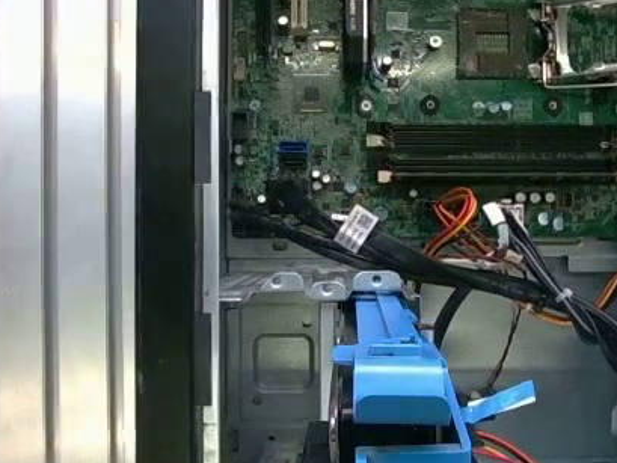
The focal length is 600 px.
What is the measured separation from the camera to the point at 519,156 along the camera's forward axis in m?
0.345

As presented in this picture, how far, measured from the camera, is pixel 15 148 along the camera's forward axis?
1.262 ft

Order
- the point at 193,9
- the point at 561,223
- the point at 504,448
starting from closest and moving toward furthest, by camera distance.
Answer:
the point at 193,9, the point at 504,448, the point at 561,223

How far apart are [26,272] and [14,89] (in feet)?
0.377

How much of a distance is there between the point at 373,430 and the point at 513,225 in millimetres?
223

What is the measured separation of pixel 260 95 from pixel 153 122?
0.165 meters

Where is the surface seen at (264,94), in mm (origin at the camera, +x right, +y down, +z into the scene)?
(-26, -82, 360)

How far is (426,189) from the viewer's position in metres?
0.352

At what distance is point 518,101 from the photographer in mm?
354

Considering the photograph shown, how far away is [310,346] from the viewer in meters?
0.374

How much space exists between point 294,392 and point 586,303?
17.9cm

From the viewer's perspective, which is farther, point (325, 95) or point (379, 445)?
point (325, 95)

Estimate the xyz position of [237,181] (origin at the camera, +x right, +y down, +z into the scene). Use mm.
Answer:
(-41, -30, 359)

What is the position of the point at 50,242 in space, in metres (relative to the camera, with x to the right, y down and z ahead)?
(-0.161, 0.006, 0.384)

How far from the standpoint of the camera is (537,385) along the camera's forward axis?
14.61 inches

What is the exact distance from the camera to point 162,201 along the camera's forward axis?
203 millimetres

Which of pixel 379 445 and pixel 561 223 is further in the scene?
pixel 561 223

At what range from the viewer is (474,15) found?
0.354 metres

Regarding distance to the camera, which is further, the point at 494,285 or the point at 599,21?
the point at 599,21

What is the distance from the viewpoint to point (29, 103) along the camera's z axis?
384 millimetres

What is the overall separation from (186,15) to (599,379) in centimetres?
32.7

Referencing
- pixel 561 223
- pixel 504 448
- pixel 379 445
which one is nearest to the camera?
pixel 379 445
